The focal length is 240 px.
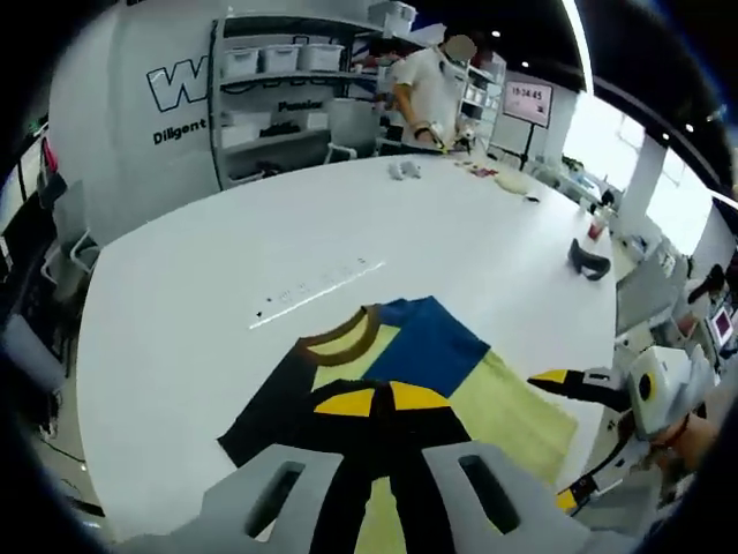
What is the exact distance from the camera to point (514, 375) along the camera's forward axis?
32.8cm

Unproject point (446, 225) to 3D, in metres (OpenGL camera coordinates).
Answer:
(0.200, 0.143, -0.648)

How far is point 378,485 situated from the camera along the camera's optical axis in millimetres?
207

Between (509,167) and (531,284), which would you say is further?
(509,167)

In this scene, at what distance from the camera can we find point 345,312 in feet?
1.303

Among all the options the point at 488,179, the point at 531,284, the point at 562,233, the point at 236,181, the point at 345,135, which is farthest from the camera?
the point at 345,135

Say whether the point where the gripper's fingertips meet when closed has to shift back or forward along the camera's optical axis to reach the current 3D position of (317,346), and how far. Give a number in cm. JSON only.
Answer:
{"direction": "forward", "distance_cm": 21.5}

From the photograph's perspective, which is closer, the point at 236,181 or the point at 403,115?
the point at 403,115

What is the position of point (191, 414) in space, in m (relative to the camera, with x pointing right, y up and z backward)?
(-0.250, -0.188, -0.225)

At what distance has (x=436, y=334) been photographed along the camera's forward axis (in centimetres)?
37.4

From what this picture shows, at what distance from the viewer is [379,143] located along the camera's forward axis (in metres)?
1.915

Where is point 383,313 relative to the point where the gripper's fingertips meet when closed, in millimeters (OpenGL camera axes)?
(17, -8, -270)

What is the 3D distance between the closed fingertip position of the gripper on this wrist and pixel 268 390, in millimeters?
229

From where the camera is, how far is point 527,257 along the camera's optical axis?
23.15 inches

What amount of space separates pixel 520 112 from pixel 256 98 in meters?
2.403

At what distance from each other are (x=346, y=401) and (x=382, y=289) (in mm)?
355

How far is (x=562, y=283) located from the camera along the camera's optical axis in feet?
1.725

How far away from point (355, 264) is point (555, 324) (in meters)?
0.451

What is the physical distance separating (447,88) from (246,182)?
1730 mm

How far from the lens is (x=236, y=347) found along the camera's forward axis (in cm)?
31.9

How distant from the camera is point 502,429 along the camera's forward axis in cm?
26.2

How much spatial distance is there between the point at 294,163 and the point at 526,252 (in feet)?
7.656

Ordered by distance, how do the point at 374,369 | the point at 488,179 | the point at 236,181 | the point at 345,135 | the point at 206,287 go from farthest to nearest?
the point at 345,135
the point at 236,181
the point at 488,179
the point at 206,287
the point at 374,369

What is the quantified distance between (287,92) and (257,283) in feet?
8.174

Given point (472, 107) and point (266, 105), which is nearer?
point (266, 105)

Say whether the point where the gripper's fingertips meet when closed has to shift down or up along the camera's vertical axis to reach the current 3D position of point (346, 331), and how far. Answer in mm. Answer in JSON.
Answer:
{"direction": "down", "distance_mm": 32}

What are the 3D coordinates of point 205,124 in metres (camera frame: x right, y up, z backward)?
(-1.553, 1.408, -1.513)
